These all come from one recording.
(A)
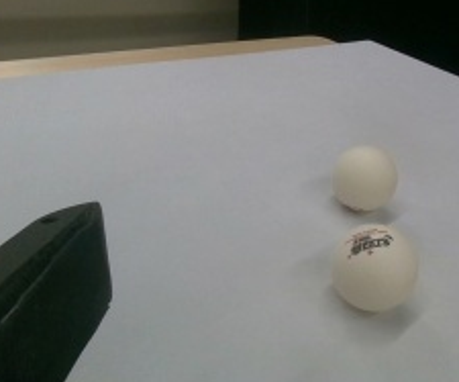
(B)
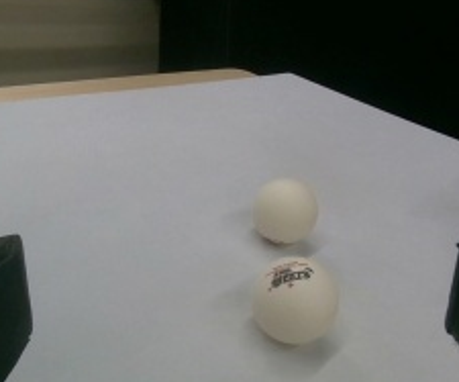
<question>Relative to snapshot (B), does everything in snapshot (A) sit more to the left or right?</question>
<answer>right</answer>
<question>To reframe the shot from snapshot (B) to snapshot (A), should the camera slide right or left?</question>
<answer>left</answer>
